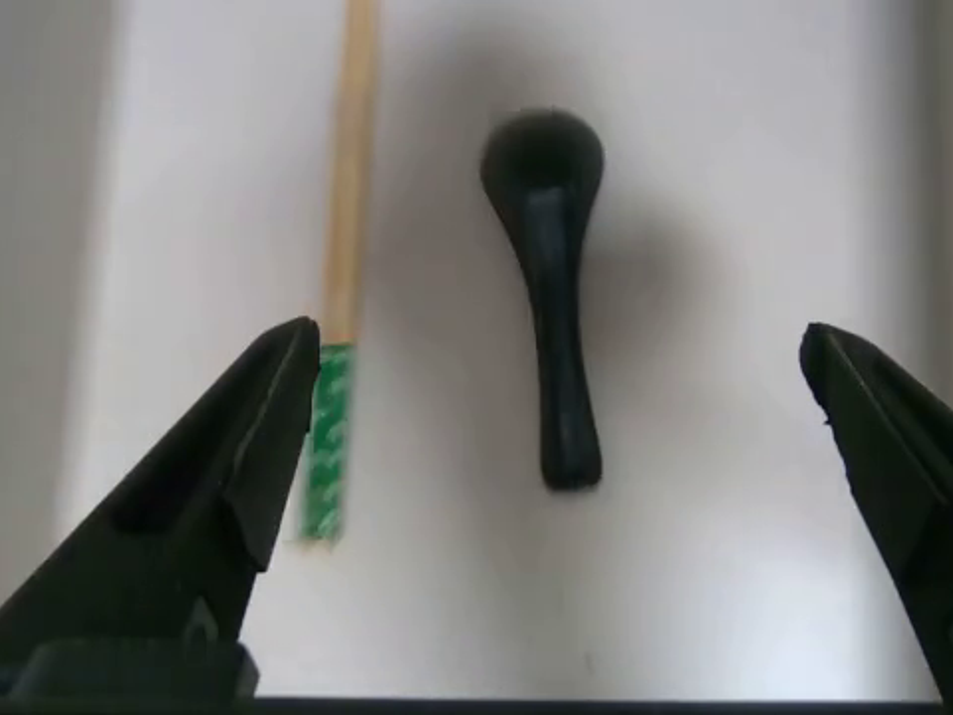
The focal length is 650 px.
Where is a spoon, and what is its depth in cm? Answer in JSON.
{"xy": [552, 316], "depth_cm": 24.1}
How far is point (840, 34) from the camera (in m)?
0.25
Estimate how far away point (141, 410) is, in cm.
25.7
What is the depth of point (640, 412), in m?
0.25
